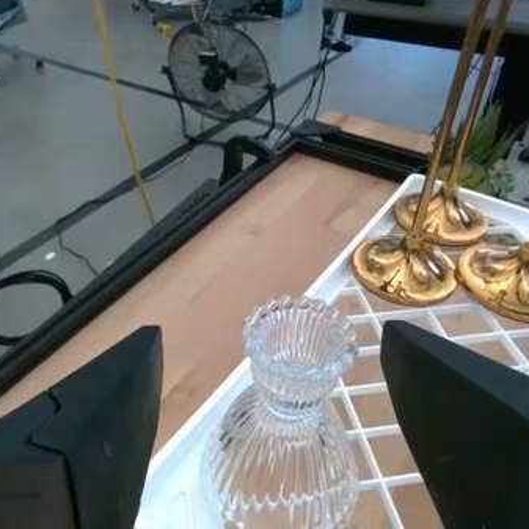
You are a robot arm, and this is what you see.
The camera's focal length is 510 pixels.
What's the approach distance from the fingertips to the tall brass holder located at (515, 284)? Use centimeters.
18.4 centimeters
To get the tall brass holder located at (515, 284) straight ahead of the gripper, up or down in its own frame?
down
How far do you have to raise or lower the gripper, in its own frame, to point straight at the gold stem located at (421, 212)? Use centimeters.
down 2.8 centimeters
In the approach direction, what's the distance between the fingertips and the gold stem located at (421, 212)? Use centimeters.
20.3 centimeters
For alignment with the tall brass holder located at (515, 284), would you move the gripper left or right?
right
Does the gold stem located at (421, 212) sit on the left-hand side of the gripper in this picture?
nope
